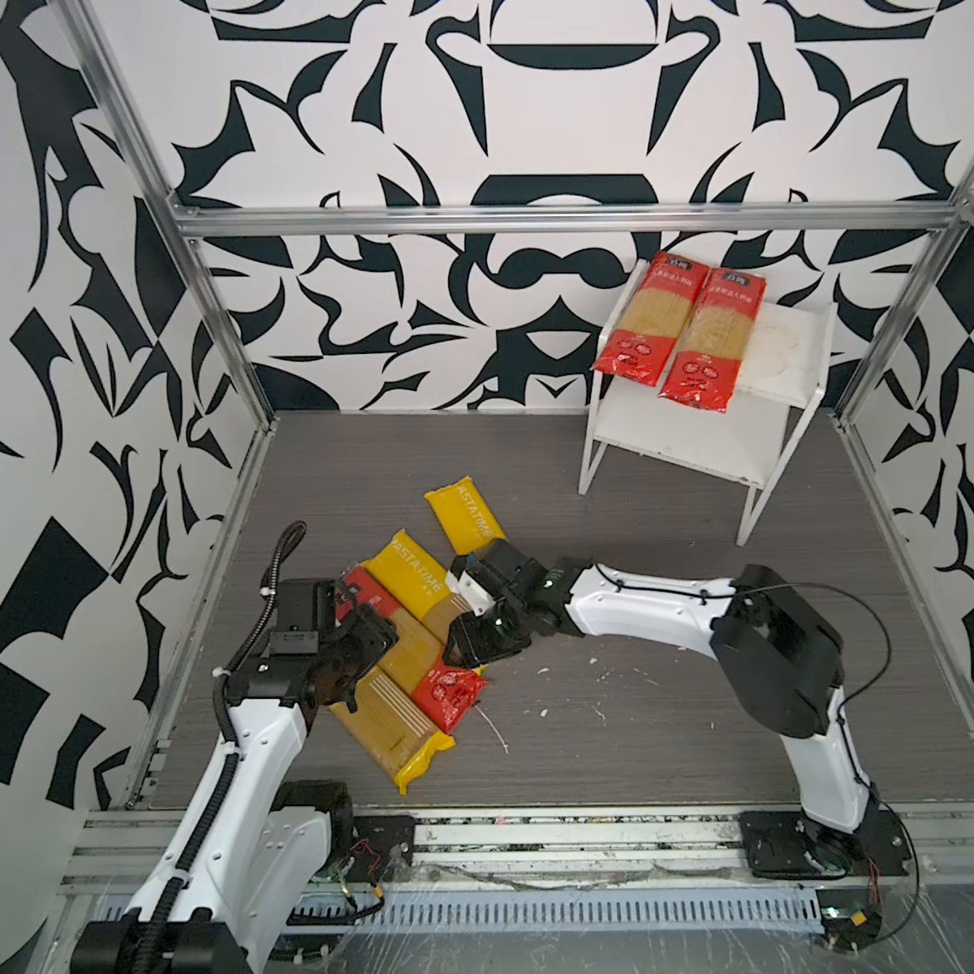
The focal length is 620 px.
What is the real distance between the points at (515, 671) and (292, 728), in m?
0.41
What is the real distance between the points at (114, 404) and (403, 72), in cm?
59.6
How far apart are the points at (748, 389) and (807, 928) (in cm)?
64.5
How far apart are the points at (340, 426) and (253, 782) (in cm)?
88.4
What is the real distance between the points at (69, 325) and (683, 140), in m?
0.85
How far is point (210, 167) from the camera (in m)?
0.91
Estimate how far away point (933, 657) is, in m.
0.93
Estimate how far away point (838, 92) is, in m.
0.84
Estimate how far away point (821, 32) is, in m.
0.78
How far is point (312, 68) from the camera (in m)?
0.81
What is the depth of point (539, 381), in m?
1.23
